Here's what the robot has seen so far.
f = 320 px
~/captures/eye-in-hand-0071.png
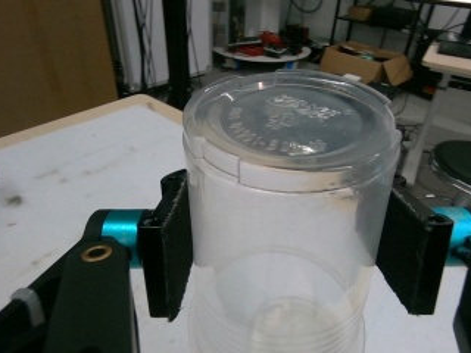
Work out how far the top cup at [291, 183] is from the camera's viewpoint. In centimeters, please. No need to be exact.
~6 cm
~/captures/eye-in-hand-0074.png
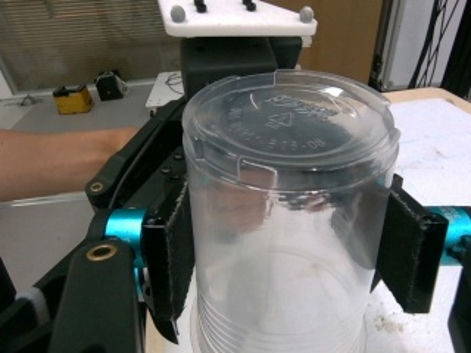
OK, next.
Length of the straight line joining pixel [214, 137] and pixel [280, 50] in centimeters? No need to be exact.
~12 cm
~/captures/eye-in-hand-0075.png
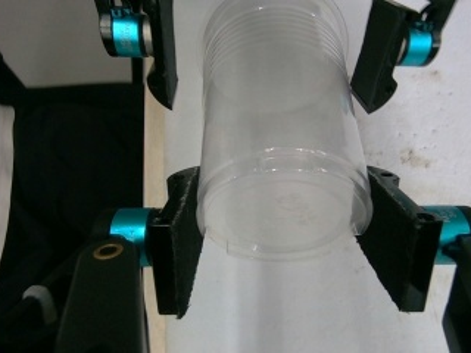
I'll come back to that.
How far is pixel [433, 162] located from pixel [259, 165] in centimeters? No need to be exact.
~19 cm
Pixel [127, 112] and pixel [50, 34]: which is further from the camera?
pixel [50, 34]
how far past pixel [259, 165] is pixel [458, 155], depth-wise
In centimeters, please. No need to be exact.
~14 cm
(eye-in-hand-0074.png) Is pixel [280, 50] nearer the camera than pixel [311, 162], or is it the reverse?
pixel [311, 162]
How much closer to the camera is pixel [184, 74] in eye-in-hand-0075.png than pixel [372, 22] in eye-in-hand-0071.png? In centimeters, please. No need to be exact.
259 cm
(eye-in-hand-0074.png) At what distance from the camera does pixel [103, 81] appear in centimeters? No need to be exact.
~221 cm
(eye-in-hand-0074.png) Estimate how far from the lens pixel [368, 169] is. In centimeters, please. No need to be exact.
~7 cm
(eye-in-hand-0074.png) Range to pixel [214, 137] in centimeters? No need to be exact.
~7 cm
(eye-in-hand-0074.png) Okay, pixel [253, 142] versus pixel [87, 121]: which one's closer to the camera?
pixel [253, 142]
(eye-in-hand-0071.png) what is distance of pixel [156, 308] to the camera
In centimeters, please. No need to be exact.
~8 cm
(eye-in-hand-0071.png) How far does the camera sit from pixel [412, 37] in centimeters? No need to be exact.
~272 cm
